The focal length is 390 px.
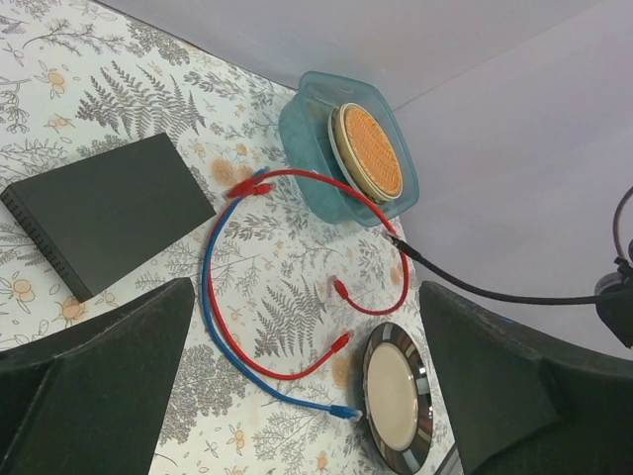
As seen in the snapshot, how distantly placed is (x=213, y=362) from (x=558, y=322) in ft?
2.227

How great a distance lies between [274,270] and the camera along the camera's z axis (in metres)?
0.501

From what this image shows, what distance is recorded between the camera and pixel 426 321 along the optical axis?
0.140 m

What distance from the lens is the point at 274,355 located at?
0.457 metres

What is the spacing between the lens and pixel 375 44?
0.659m

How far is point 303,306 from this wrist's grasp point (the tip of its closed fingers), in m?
0.382

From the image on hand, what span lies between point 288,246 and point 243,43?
30.2 centimetres

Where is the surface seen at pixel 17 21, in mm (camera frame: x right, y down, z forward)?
(-256, -193, 337)

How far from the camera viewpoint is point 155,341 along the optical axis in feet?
0.374

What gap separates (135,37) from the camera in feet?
1.425

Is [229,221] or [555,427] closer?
[555,427]

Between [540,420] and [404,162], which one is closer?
[540,420]

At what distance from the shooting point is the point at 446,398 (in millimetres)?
120

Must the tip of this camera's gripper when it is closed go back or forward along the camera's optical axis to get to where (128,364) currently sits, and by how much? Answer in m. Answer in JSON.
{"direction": "back", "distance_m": 0.052}

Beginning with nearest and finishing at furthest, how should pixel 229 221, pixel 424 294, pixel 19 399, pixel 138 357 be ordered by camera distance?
pixel 19 399, pixel 138 357, pixel 424 294, pixel 229 221

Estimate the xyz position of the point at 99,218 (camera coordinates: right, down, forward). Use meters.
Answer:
(-0.172, -0.019, 0.316)

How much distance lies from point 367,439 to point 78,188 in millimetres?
484

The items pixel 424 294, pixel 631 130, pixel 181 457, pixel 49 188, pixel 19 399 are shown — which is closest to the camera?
pixel 19 399

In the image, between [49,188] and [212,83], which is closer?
[49,188]

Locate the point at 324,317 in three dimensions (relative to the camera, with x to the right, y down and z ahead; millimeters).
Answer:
(23, 108, 555)

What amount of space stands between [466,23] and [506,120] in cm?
22.2

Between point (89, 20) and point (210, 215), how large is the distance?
0.770 feet

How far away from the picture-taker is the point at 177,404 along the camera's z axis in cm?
34.7

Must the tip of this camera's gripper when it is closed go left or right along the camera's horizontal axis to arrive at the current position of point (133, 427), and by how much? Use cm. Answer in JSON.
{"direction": "left", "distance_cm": 4.4}

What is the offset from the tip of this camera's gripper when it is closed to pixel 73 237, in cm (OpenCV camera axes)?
(-18.0, -2.1, 14.7)

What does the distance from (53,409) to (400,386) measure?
641mm

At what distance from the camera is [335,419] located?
509 mm
